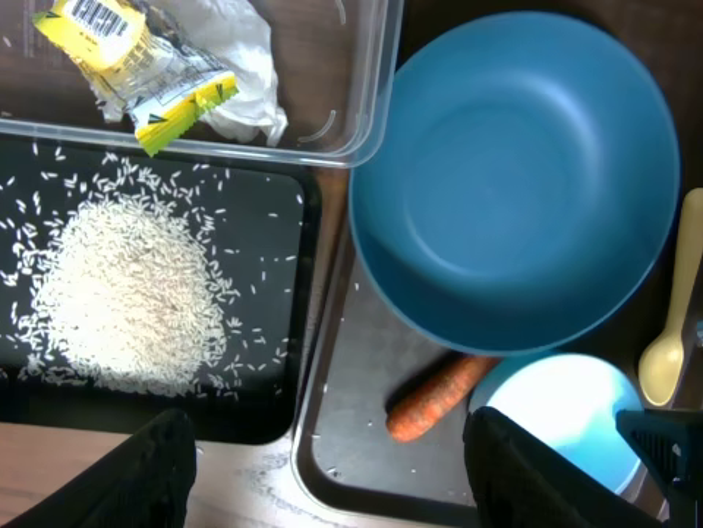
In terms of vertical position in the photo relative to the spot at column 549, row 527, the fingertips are further up.
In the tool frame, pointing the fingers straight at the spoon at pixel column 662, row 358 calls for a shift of 0.248 m to the right and 0.143 m down.
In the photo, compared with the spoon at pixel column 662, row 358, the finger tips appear lower.
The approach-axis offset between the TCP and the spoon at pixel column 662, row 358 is 0.211 m.
